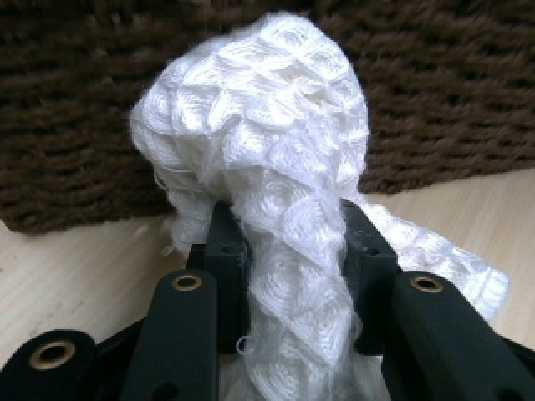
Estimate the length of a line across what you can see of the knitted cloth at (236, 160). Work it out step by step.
Actual span ≈ 7.1 cm
Edge pixels: (169, 67), (358, 328)
Span in pixels = √((358 − 169)² + (328 − 67)²) = 322 px
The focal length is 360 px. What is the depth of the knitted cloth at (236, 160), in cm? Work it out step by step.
Depth = focal length × actual span / span in pixels = 360 × 7.1 / 322 = 7.9 cm
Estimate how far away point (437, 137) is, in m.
0.168
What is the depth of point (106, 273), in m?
0.167
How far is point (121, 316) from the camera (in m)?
0.158
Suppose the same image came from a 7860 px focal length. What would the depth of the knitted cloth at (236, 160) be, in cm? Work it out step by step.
Depth = focal length × actual span / span in pixels = 7860 × 7.1 / 322 = 173.3 cm
